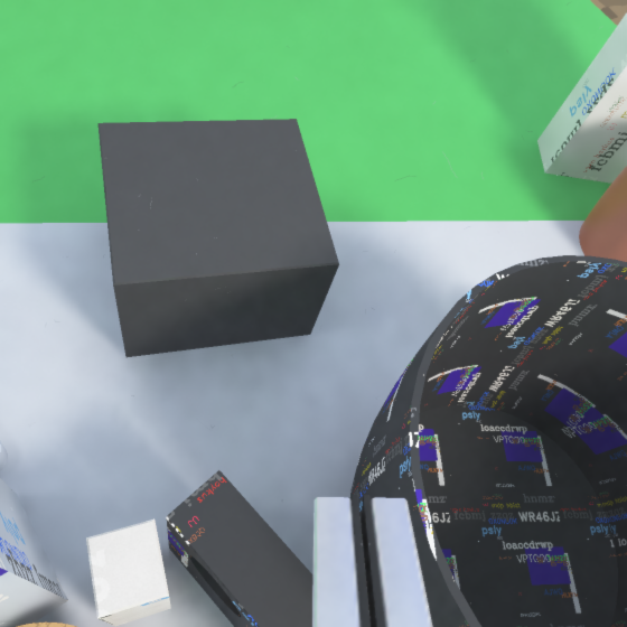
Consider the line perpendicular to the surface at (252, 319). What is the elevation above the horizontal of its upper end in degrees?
0°.

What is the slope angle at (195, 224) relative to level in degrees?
0°.

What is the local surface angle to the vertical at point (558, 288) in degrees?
1°.

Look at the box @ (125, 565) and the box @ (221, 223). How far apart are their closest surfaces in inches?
3.9 inches.

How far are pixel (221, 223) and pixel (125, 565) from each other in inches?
6.0 inches.

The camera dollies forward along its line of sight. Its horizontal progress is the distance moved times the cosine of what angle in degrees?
59°.

